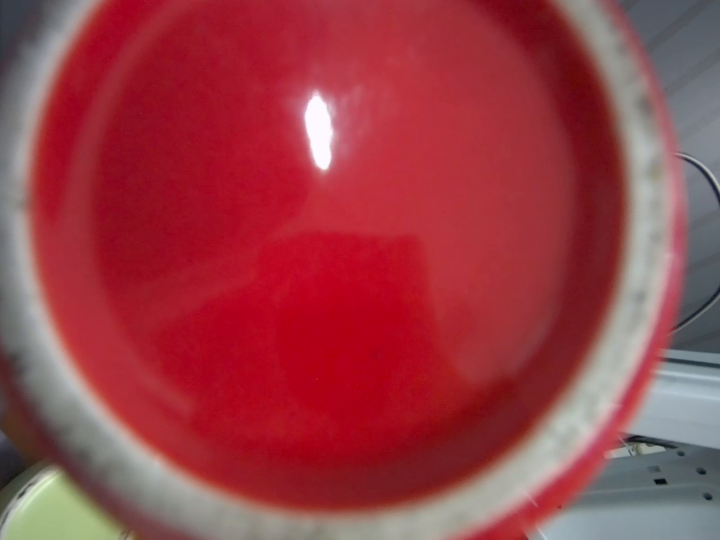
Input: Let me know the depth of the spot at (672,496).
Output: It's roughly 27.4 centimeters from the lens.
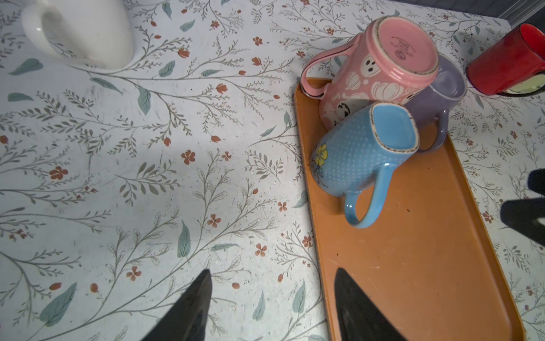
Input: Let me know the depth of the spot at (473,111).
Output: It's roughly 38.0 centimeters from the lens.
